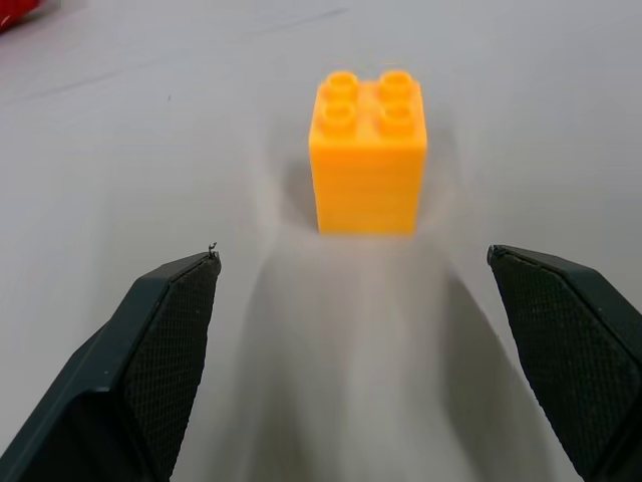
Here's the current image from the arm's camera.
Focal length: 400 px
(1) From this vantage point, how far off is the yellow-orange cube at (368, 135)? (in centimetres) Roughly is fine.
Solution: 10
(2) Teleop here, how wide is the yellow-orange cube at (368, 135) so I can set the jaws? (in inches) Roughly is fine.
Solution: 1
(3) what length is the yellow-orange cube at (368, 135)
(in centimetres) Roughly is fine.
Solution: 4
